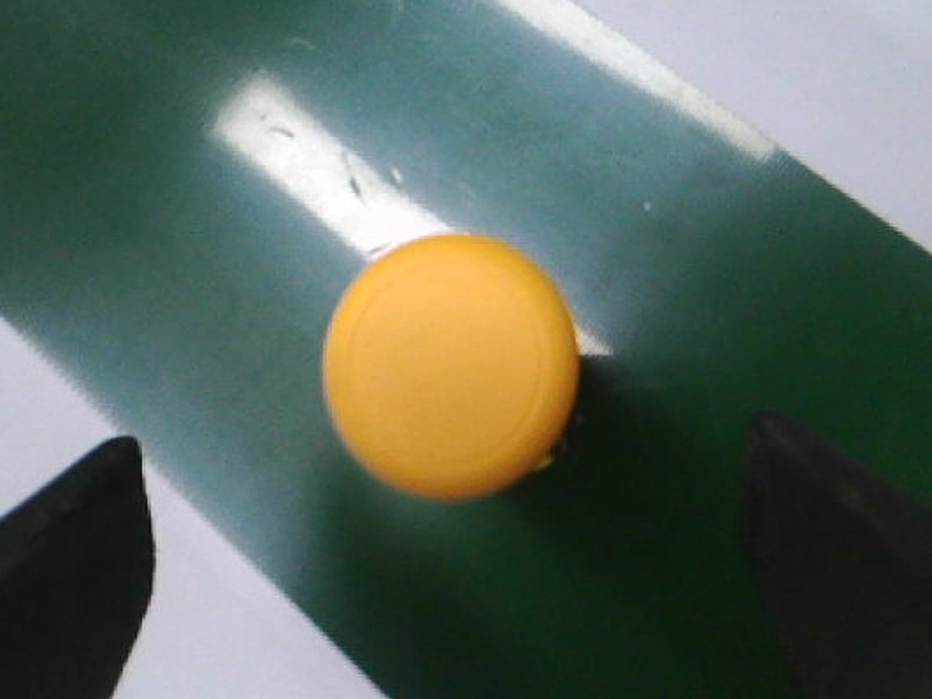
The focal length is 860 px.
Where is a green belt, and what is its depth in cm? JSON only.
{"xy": [93, 120], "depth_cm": 22.2}
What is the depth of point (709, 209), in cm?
19.8
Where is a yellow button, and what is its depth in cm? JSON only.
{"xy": [451, 362], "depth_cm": 12.3}
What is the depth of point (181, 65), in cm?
22.1
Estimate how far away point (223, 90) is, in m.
0.218
